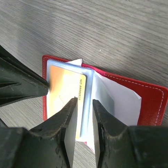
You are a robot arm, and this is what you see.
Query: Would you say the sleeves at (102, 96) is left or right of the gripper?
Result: right
